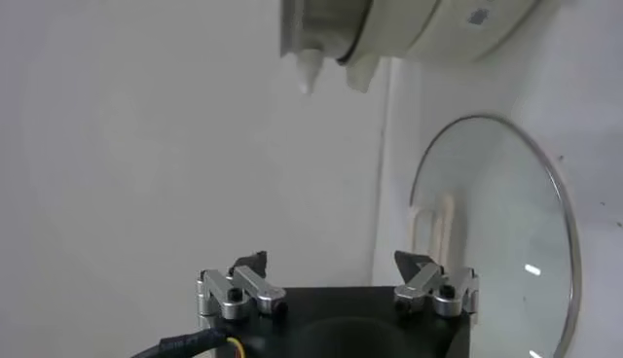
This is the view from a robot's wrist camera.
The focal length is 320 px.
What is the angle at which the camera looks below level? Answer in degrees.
About 7 deg
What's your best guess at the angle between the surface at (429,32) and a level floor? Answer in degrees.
About 82 deg
